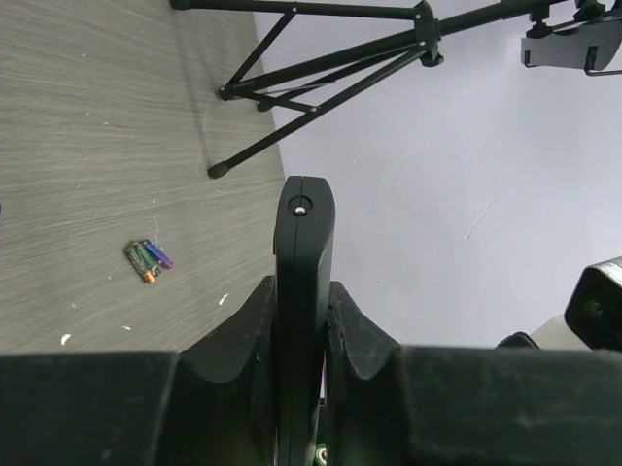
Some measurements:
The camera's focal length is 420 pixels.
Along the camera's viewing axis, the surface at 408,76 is 73.2 cm out.
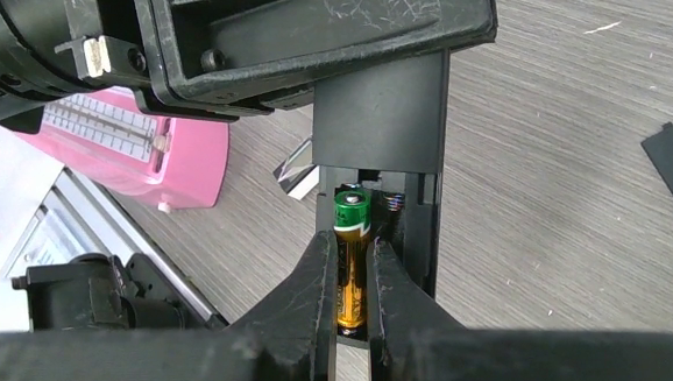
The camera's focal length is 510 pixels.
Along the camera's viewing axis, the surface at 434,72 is 13.3 cm out.
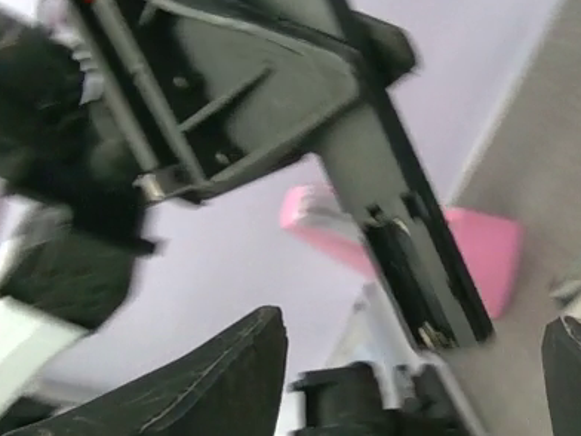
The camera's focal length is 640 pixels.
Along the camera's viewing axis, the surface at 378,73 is 18.9 cm out.
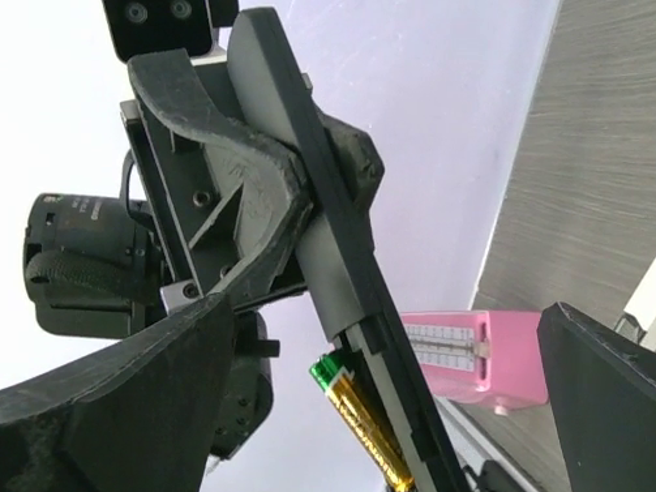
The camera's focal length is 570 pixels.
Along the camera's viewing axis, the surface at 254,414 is 32.5 cm out.
